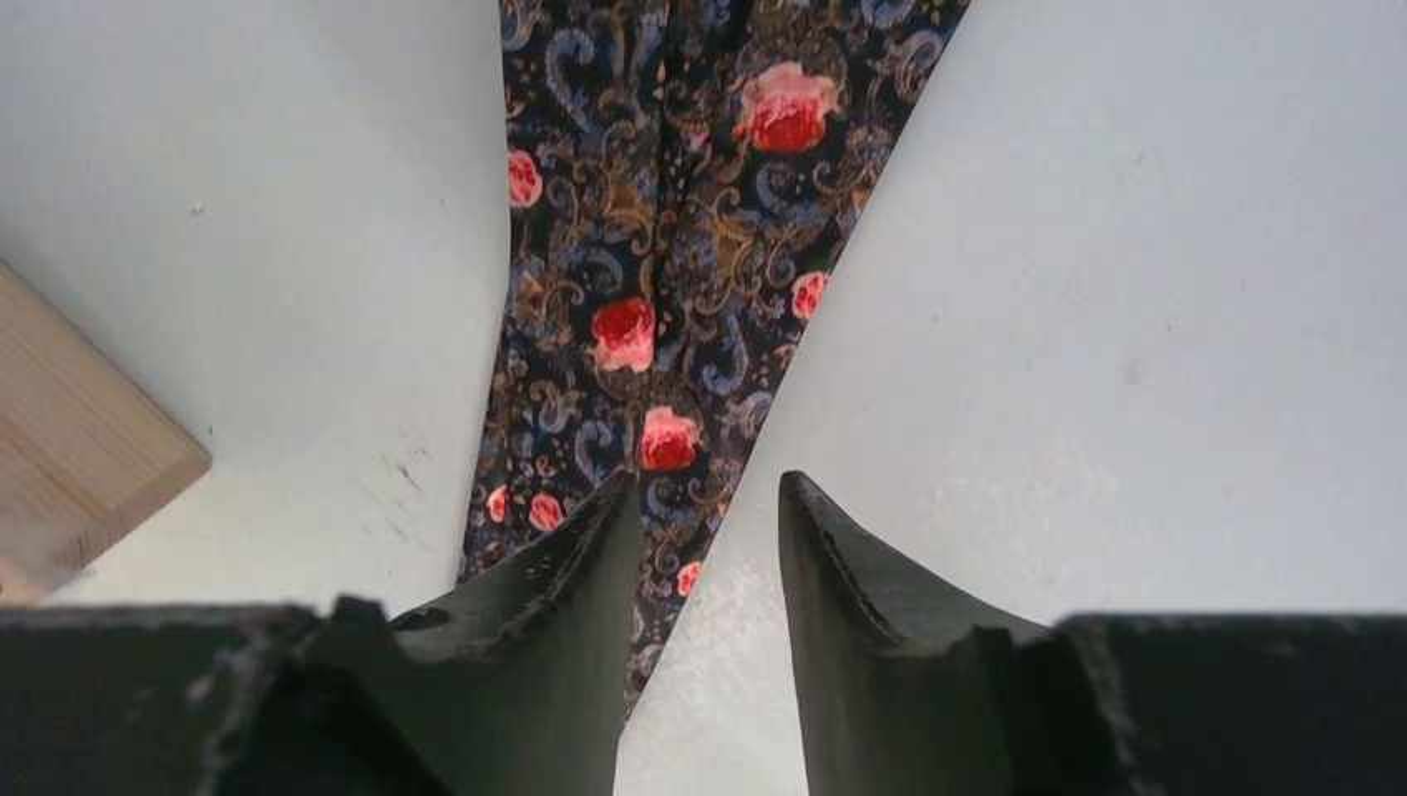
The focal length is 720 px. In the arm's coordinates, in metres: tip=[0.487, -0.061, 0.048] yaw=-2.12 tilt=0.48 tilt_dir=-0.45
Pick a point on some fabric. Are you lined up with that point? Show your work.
Fabric: at (710, 111)
Where the gripper would land: (713, 422)
Offset right in the picture ≈ 0.000 m
Offset up in the picture ≈ 0.071 m
Picture right, in the arm's axes = (cos(yaw), sin(yaw)) = (cos(-2.12), sin(-2.12)) = (-0.522, -0.853)
Picture up, in the arm's axes = (-sin(yaw), cos(yaw)) = (0.853, -0.522)
Move = offset right × picture right + offset up × picture up = 0.000 × (-0.522, -0.853) + 0.071 × (0.853, -0.522) = (0.061, -0.037) m
Target = tip + move = (0.487, -0.061) + (0.061, -0.037) = (0.548, -0.098) m
Length of the move = √(0.061² + (-0.037)²) = 0.071 m
Lined up (within 0.02 m)? 0.071 ≥ 0.02, so no
